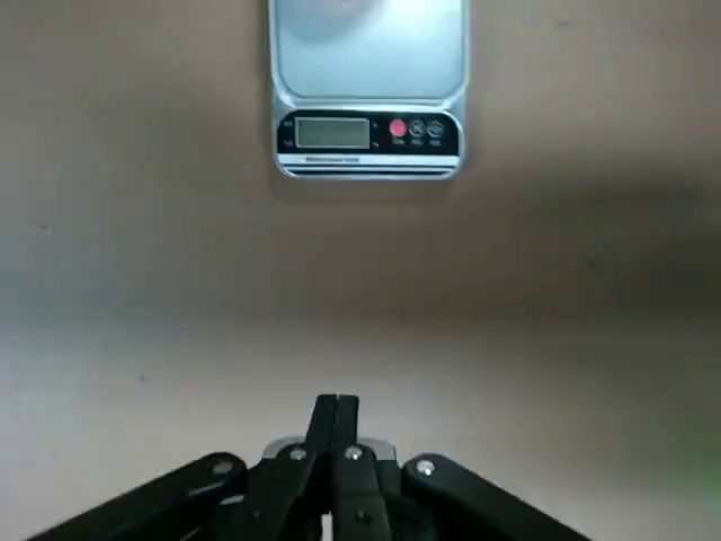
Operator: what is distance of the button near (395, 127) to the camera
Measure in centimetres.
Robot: 33.7
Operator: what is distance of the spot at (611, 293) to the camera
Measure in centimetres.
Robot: 39.1
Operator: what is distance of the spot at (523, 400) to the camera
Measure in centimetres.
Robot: 39.3
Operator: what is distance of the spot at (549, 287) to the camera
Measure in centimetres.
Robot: 38.5
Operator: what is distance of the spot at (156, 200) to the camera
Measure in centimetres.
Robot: 34.5
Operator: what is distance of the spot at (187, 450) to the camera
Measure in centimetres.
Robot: 36.7
